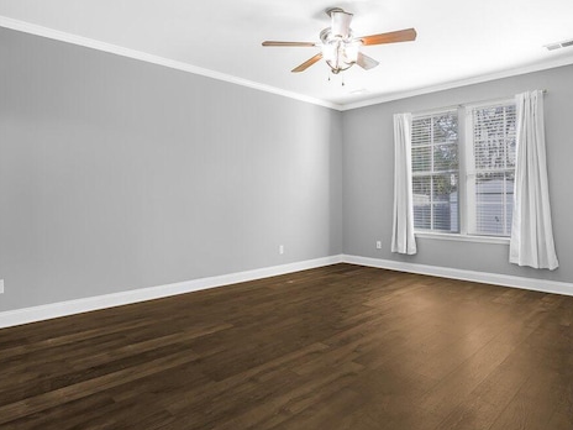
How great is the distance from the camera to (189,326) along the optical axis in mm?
3512

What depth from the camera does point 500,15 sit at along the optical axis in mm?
3504

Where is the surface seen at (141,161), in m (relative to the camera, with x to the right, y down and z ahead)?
(-1.53, -0.57, 4.33)

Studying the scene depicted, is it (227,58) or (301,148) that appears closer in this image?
(227,58)

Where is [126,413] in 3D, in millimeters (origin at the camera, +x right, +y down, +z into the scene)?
(-832, 1030, 2145)

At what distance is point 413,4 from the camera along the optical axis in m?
3.29

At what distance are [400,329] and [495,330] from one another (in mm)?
769

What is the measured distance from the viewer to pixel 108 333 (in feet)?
11.0

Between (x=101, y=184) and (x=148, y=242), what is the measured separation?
2.54 feet

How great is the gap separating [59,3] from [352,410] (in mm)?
3595

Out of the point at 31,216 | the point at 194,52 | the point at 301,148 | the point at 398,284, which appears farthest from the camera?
the point at 301,148

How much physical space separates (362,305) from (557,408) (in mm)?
2082

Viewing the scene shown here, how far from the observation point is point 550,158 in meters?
4.68

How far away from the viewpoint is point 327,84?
552 centimetres

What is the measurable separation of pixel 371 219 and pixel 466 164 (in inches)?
64.6

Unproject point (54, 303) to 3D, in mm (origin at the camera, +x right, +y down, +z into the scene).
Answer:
(-2105, 802, 3735)

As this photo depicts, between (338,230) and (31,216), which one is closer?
(31,216)

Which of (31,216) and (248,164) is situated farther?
(248,164)

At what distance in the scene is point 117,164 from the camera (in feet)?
13.6

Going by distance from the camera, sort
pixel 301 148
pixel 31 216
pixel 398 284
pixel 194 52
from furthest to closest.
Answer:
1. pixel 301 148
2. pixel 398 284
3. pixel 194 52
4. pixel 31 216

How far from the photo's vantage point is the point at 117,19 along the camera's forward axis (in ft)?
11.5

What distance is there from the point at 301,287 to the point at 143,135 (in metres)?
2.49

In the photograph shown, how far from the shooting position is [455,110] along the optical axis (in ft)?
18.1
